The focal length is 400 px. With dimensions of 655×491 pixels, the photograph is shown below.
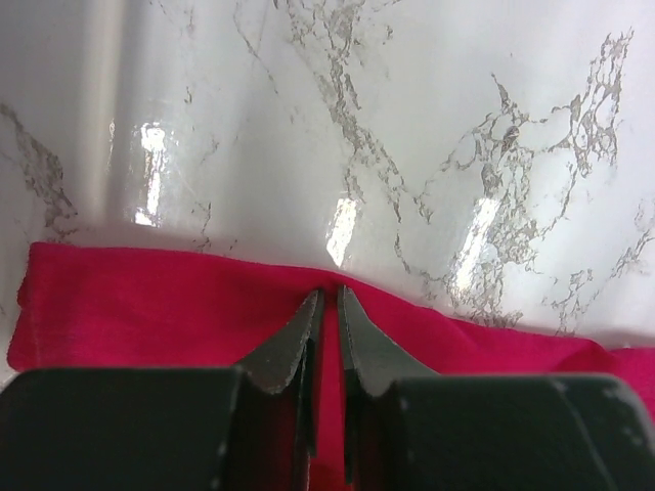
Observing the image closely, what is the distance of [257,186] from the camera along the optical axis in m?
0.134

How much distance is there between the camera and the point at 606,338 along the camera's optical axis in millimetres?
198

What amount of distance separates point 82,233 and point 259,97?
0.071 metres

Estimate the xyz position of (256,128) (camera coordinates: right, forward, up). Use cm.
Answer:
(-2.4, 12.7, 3.8)

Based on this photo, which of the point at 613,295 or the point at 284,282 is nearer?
the point at 284,282

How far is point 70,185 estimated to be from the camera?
0.121m

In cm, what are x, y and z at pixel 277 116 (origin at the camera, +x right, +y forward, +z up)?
(-1.8, 12.8, 4.2)

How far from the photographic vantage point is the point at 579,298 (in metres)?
0.184

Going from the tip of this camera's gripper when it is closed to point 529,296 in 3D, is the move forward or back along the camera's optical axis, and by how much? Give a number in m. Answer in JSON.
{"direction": "forward", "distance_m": 0.028}

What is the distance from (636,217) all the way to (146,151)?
7.84 inches

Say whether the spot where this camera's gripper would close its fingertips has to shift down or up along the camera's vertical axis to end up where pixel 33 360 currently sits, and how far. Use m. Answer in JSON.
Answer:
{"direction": "down", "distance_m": 0.019}

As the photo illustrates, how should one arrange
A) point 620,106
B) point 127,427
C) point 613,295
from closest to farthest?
point 127,427
point 620,106
point 613,295

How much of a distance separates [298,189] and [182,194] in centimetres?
3.8

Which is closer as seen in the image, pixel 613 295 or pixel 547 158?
pixel 547 158

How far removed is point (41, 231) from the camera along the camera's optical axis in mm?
124

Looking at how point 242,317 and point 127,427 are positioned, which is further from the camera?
point 242,317

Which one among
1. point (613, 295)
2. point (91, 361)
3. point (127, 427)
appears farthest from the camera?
point (613, 295)

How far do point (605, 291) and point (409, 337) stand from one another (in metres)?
0.102

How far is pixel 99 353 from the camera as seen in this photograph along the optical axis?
0.132 metres

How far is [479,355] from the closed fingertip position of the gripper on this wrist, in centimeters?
7.3

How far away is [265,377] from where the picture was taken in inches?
2.76

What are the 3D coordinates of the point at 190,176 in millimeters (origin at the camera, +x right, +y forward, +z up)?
(-46, 128, 23)

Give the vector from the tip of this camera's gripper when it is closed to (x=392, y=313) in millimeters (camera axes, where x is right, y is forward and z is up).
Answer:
(25, 7, -7)

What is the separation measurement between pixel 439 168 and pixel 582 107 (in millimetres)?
61

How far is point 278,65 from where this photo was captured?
123 millimetres

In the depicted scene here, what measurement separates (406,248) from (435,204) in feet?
0.065

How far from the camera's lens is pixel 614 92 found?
152 mm
